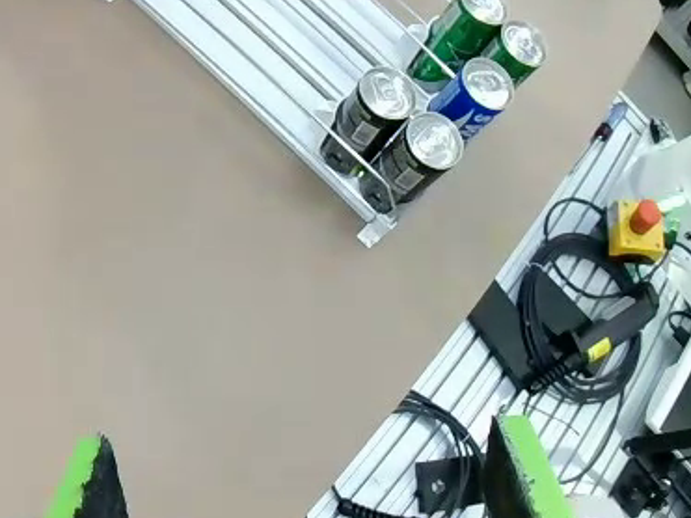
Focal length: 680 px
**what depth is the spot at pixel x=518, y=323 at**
About 0.844 meters.

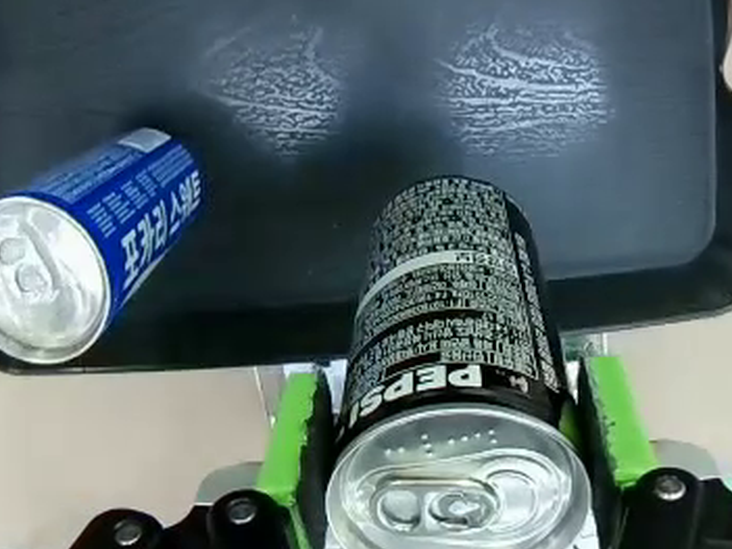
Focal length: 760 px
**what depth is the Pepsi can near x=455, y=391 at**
About 0.128 meters.

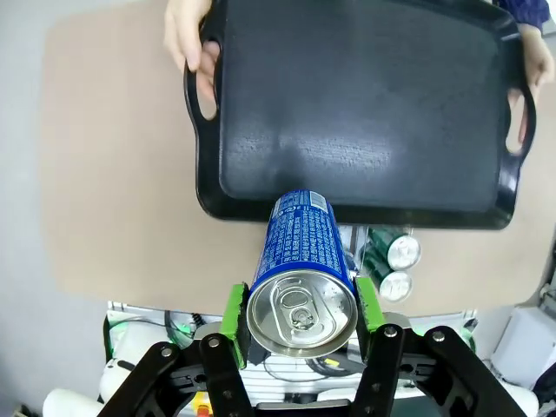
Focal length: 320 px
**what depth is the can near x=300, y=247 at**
About 0.150 meters.

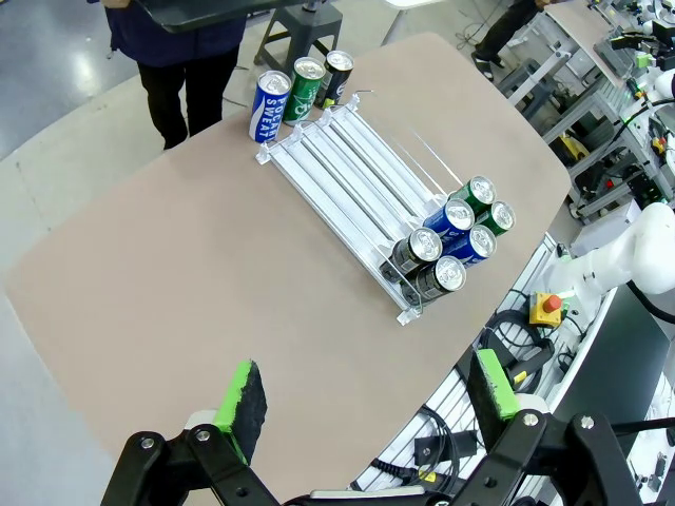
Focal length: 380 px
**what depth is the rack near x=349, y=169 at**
About 0.678 meters.

